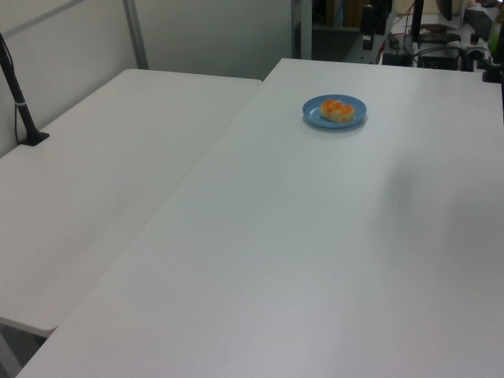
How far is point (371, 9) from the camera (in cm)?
101.7
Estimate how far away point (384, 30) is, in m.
1.142
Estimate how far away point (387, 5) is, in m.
1.070
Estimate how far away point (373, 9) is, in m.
1.014
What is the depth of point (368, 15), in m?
1.026
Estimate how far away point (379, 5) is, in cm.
104.6
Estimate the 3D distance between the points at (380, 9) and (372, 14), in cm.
4.5
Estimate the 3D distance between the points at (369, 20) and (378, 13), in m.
0.044
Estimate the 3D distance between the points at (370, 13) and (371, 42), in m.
0.075
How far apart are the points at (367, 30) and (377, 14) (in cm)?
4.8
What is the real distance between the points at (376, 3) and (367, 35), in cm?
6.9
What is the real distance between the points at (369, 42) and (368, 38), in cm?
0.8
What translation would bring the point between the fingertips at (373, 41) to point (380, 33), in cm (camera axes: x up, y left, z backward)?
2.7, -2.4, -2.6
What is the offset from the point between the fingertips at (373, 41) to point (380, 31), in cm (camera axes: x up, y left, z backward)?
3.0, -2.3, -2.4
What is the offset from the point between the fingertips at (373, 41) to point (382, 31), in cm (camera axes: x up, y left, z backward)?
2.9, -2.6, -2.2
